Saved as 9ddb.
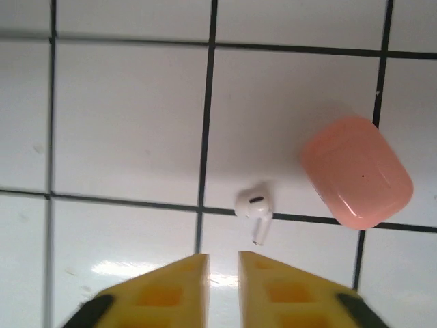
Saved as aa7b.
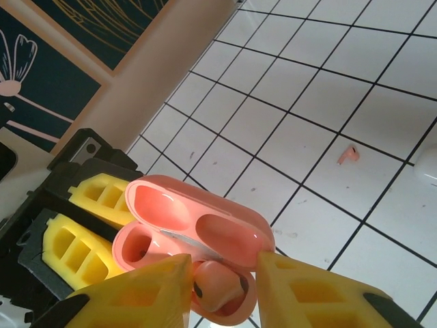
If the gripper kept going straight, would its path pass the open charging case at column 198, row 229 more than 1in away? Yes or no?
No.

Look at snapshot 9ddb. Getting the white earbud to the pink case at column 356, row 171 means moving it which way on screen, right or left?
Right.

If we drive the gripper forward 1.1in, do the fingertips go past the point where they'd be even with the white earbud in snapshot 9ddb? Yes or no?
No.

